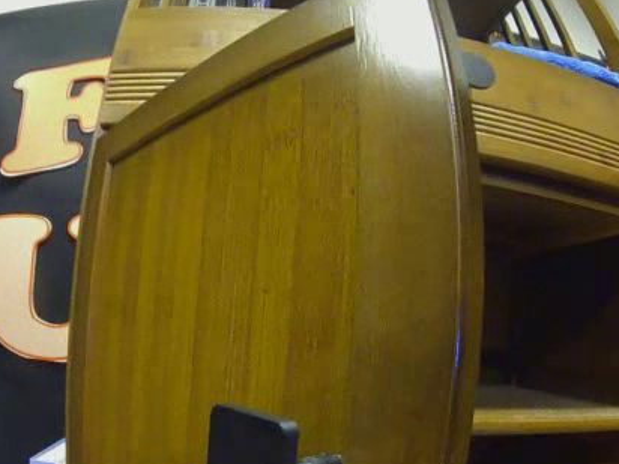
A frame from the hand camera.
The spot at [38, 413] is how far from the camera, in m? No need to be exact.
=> Looks like 0.65 m.
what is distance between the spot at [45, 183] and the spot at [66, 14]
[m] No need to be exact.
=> Estimated: 0.47 m.
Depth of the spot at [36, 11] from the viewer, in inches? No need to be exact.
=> 34 in, roughly.
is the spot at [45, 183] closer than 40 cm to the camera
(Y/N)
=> N.
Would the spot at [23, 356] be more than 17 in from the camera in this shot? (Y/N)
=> Y.
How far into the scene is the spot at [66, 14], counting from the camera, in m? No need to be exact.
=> Estimated at 0.86 m.
